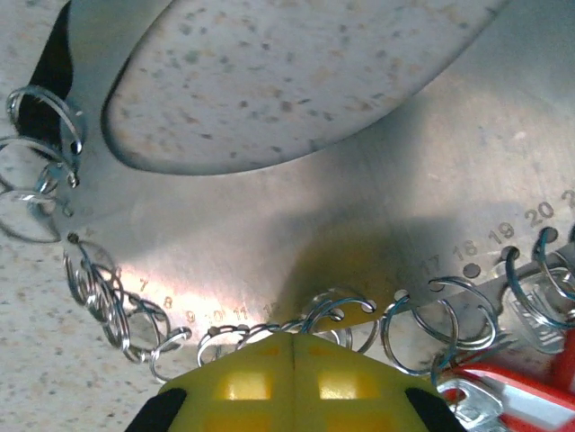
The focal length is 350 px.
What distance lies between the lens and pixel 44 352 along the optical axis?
0.441 ft

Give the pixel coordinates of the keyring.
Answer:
(386, 335)

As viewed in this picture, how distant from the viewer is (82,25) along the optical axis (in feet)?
0.319

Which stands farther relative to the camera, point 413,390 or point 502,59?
point 502,59

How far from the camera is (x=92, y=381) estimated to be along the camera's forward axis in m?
0.135

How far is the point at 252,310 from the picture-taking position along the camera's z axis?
0.372ft

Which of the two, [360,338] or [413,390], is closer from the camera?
[413,390]

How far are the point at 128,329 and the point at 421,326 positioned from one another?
9.9cm

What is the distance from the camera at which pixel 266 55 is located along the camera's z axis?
9.2 cm

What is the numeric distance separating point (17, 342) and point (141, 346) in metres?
0.054

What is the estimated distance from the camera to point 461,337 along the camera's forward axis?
0.105 metres

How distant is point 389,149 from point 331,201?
0.021 metres

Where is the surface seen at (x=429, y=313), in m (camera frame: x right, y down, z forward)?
(0.042, 0.028, 0.104)

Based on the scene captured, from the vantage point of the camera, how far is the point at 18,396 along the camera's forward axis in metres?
0.144

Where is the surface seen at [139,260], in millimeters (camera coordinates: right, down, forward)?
(-49, 13, 115)

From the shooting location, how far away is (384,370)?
2.72 inches

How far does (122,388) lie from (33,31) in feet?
0.404
